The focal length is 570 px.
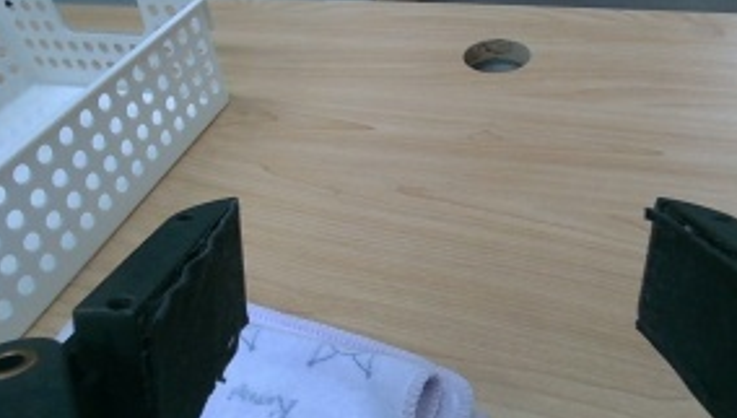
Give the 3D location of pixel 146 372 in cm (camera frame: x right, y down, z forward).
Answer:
(-2.5, 1.9, 6.6)

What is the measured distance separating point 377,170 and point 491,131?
0.251 feet

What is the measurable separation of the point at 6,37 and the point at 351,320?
382 millimetres

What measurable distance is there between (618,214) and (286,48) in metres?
0.30

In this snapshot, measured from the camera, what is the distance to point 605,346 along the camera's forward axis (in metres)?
0.23

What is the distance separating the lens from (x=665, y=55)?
38.2 centimetres

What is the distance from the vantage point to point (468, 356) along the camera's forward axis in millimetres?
241

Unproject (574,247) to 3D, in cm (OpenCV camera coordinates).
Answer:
(10.2, 1.9, 27.3)

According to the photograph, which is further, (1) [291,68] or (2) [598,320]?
(1) [291,68]

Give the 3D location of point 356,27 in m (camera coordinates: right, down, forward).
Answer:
(-0.010, -0.155, 0.478)

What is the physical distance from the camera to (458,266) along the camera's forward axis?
277mm

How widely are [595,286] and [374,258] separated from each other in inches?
4.20

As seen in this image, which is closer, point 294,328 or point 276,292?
point 294,328

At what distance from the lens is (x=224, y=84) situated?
0.40m

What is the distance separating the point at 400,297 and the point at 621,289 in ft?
0.33

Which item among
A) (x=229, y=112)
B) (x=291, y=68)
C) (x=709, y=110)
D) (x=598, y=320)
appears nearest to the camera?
(x=598, y=320)

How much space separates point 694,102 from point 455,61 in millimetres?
164

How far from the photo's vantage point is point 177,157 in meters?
0.37

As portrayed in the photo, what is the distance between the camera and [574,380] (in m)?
0.23

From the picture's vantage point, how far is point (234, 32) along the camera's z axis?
506 millimetres

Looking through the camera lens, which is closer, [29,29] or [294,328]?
[294,328]

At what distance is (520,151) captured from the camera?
1.086 ft

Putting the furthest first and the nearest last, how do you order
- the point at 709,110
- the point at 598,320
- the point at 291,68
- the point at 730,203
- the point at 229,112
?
the point at 291,68 > the point at 229,112 > the point at 709,110 > the point at 730,203 > the point at 598,320
